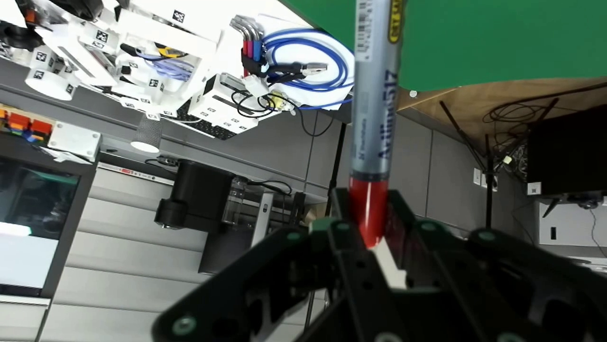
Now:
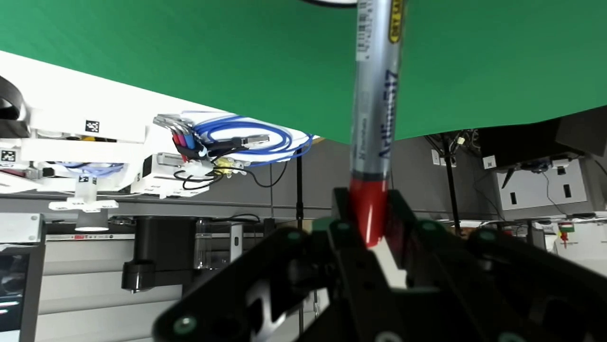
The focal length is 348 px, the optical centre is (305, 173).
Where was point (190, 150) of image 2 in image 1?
[255, 63]
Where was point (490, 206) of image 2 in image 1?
[526, 237]
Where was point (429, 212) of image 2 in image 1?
[460, 229]
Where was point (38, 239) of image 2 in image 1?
[93, 158]
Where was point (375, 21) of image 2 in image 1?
moved
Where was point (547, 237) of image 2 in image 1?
hidden
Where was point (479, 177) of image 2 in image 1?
[519, 205]
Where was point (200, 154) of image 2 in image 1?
[262, 68]
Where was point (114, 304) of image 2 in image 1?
[141, 240]
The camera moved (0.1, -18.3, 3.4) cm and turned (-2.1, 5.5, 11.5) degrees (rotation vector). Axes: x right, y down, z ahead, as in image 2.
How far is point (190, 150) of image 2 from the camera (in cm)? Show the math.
In image 1: (255, 63)
Lens distortion: small
Without the rotation = (255, 63) rotated by (2.1, -5.5, -11.5) degrees = (197, 62)
Parallax in y = 62 − 150 = -88 px
Pixels from centre = 62 − 173 = -111 px
Depth = (focal length × move down − pixels from centre × move ahead) / parallax = (348 × (-18.3) − (-111) × 3.4) / (-88) = (-6368.4 − (-377.4)) / (-88) = -5991 / (-88) = 68.1 cm
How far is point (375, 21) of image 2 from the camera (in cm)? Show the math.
In image 1: it moved, so can't triangulate
Estimated depth ≈ 12.5 cm
